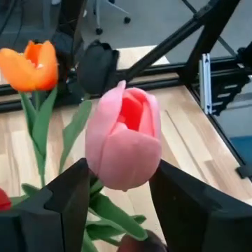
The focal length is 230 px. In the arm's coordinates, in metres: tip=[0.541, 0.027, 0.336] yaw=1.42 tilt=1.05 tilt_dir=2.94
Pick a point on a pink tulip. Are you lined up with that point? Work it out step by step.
Pink tulip: at (124, 136)
Spot straight below the gripper: (121, 167)
Error right in the picture ≈ -0.004 m
Error up in the picture ≈ -0.004 m
Picture right, in the arm's axes = (cos(yaw), sin(yaw)) = (cos(1.42), sin(1.42)) = (0.150, 0.989)
Picture up, in the arm's axes = (-sin(yaw), cos(yaw)) = (-0.989, 0.150)
Move = error right · picture right + error up · picture up = -0.004 · (0.150, 0.989) + (-0.004) · (-0.989, 0.150) = (0.003, -0.005) m
New position = tip + move = (0.541, 0.027) + (0.003, -0.005) = (0.544, 0.022) m
Length of the move = √(0.003² + (-0.005)²) = 0.006 m
Lined up (within 0.02 m)? 0.006 < 0.02, so yes
